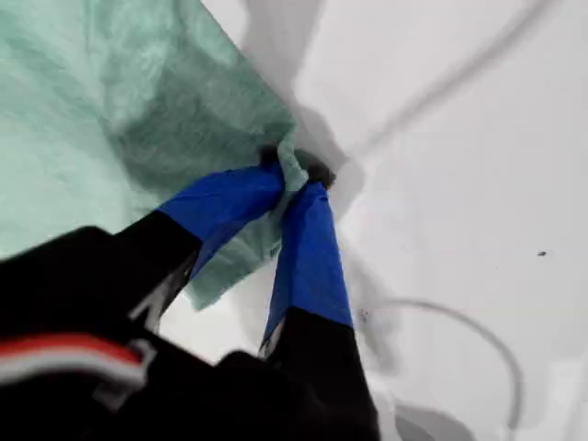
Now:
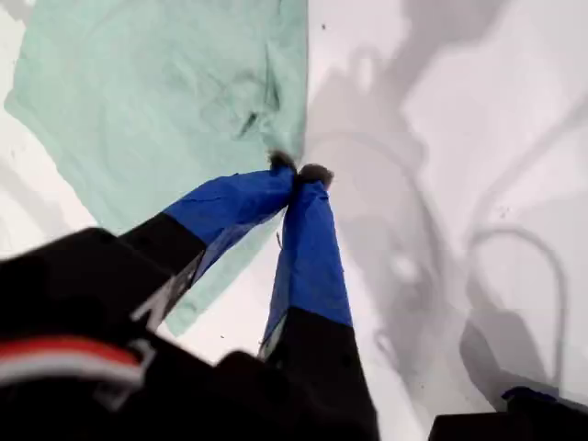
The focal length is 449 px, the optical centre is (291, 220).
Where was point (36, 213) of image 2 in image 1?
out of view
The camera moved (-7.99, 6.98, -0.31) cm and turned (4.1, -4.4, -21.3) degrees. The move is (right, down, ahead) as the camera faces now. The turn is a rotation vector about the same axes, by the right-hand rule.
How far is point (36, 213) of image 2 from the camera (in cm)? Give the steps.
Same point in image 1: out of view, so can't triangulate
Depth by eye ≈ 48.2 cm
